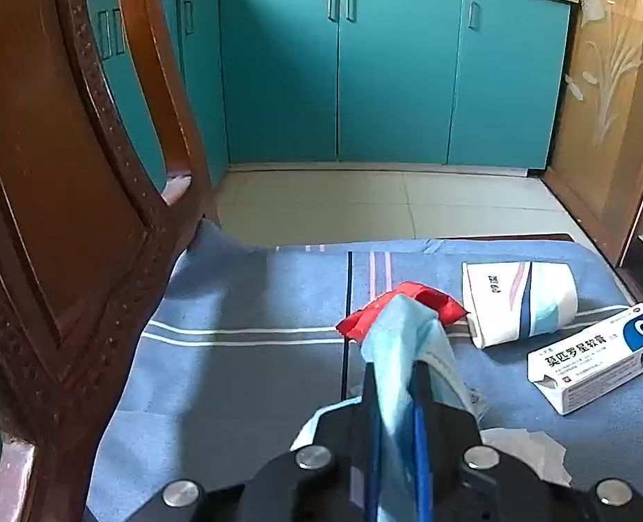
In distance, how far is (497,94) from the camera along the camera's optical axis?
1.395 m

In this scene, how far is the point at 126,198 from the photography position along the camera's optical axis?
27.3 cm

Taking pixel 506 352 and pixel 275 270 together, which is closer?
pixel 506 352

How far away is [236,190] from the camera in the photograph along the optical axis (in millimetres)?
1529

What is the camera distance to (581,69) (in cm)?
121.0

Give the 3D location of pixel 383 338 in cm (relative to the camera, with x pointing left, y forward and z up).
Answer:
(-1.7, 11.7, -2.2)

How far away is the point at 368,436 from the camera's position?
0.087 metres

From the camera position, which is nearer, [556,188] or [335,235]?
[335,235]

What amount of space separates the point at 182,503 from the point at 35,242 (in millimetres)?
172

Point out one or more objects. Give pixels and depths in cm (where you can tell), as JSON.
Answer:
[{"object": "blue face mask", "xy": [405, 351], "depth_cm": 11.0}, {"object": "rolled white packet", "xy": [516, 295], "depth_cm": 30.1}, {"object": "red wrapper", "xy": [440, 304]}, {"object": "crumpled tissue", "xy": [534, 448], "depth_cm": 17.4}, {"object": "white medicine box", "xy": [596, 358], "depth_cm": 25.4}, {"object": "blue striped cloth", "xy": [245, 323], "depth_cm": 35.2}]

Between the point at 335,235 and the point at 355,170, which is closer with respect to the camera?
the point at 335,235

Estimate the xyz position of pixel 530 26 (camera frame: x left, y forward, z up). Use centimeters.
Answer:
(-70.9, 122.7, 85.6)

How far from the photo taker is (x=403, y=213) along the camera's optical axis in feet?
4.477

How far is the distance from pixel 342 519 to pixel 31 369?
169mm

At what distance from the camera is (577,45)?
120.6cm

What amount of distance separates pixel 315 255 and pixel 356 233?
86.7cm

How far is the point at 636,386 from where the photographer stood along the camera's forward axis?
0.248 m

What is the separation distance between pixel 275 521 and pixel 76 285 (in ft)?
0.644
